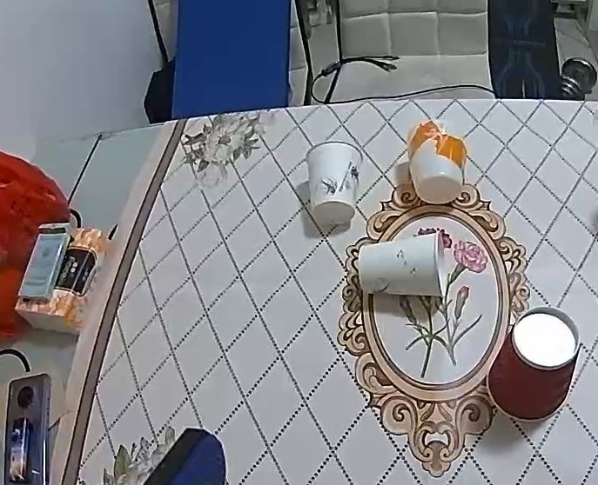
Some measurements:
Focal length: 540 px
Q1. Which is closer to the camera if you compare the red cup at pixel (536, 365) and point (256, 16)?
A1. The red cup at pixel (536, 365).

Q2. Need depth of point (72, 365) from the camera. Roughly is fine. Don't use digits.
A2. Six hundred fifty-seven millimetres.

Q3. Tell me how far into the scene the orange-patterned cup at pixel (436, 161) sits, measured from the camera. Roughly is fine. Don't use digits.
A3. Six hundred thirty-eight millimetres.

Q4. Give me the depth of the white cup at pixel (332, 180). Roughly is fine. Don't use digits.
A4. Six hundred sixty-four millimetres.

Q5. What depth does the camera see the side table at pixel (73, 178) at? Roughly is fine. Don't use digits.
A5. Eight hundred ninety-seven millimetres.

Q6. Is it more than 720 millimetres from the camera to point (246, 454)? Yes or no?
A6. No.

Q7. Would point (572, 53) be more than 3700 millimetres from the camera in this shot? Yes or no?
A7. No.

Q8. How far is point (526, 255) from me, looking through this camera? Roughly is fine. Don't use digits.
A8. Six hundred seven millimetres.

